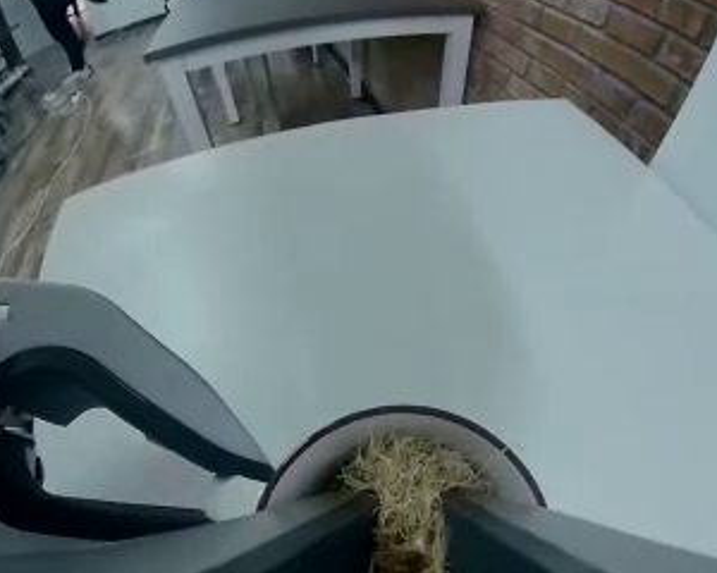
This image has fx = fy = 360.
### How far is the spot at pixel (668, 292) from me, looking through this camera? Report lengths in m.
Looks like 0.215 meters.

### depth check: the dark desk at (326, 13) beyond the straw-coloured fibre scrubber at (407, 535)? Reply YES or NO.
YES

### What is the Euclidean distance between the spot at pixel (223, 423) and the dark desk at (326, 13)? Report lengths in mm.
My estimate is 884 millimeters.

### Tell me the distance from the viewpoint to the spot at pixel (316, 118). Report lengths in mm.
1798 millimeters from the camera.

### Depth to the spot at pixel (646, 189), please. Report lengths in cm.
The depth is 28.4 centimeters.

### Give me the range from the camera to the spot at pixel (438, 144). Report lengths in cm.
Its depth is about 32.5 centimeters.

